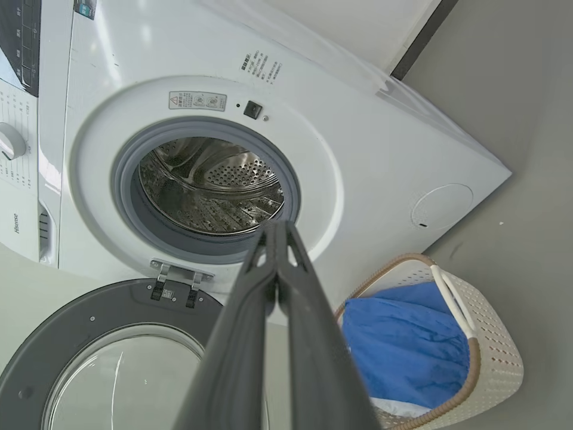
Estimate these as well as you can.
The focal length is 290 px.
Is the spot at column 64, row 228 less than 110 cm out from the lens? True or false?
True
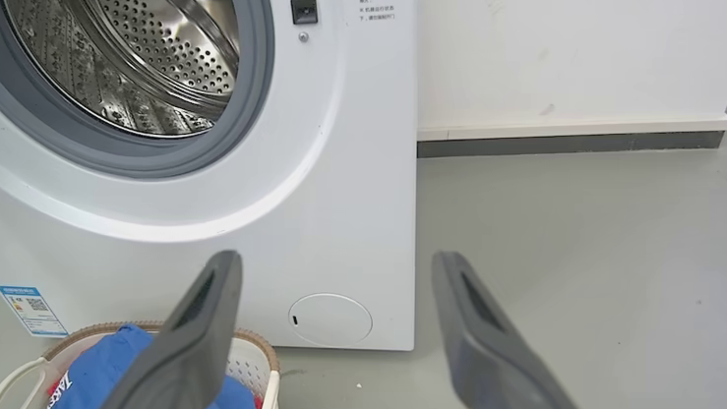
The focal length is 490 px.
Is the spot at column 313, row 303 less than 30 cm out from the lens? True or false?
False
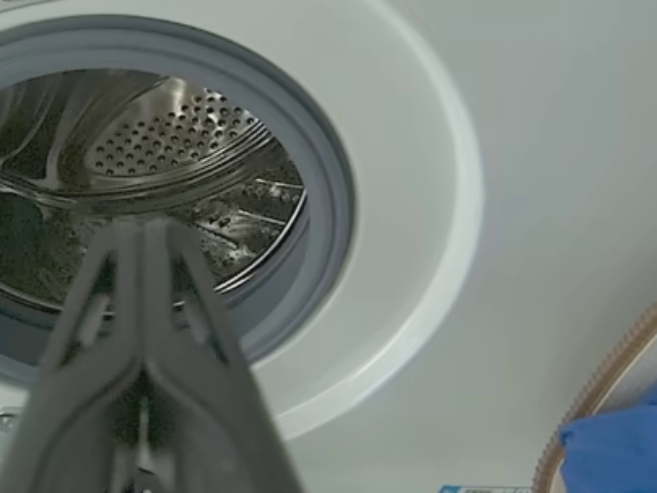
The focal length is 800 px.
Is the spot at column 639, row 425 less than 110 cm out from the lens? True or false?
True
